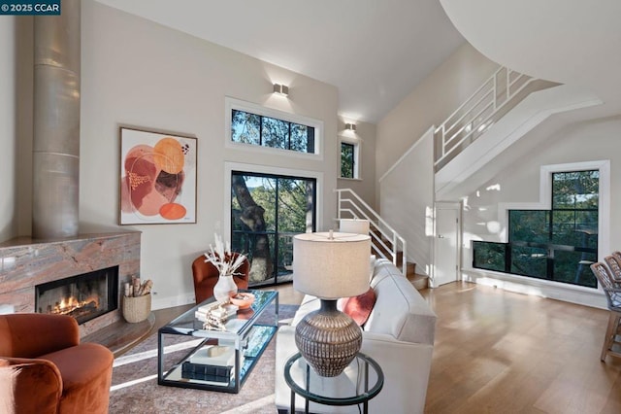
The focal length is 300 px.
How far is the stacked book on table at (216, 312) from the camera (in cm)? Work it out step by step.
Opposite edges: (194, 312), (237, 310)
Actual size ≈ 37.1 cm
Size in the image = √((237 - 194)² + (312 - 310)²) = 43 px
Distance = focal length × actual size / size in the image = 300 × 37.1 / 43 = 258.8 cm
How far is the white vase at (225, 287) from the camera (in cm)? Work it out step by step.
Opposite edges: (225, 275), (225, 303)
Actual size ≈ 26.8 cm
Size in the image = 303 - 275 = 28 px
Distance = focal length × actual size / size in the image = 300 × 26.8 / 28 = 287.1 cm
